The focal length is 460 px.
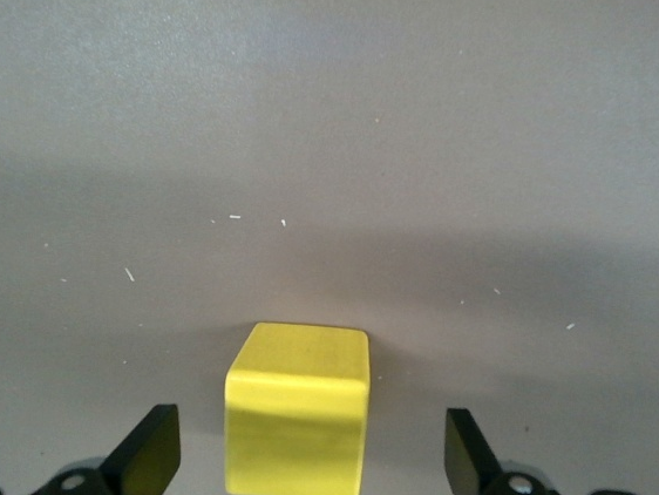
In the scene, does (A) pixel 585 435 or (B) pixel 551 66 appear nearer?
(B) pixel 551 66

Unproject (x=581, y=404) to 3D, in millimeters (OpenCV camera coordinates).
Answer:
(113, 71, 198)

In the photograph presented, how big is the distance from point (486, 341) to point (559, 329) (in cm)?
3.2

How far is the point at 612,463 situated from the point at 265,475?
161 millimetres

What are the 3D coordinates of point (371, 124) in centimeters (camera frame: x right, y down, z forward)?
(1.7, -4.8, 17.9)

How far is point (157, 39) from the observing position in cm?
17.8

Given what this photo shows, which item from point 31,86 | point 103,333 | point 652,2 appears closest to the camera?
point 652,2

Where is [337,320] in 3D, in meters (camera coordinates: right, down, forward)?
(0.003, 0.032, 0.198)

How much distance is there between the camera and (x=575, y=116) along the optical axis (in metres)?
0.173

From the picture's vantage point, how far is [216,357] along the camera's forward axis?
0.673ft

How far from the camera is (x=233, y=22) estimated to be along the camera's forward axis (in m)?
0.175

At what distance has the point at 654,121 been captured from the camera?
0.171m

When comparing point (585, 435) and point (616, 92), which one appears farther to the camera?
point (585, 435)

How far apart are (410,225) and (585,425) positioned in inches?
4.84

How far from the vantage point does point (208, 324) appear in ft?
0.663

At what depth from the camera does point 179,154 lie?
0.614 feet

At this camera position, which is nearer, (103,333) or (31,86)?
(31,86)

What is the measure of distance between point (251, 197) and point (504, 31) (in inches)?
4.62

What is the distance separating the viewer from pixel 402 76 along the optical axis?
0.175 meters

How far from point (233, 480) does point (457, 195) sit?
0.450ft

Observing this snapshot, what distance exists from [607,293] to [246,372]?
0.151 meters

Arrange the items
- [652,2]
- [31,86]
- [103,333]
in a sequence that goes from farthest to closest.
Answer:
[103,333] > [31,86] > [652,2]

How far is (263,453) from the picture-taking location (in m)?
0.159
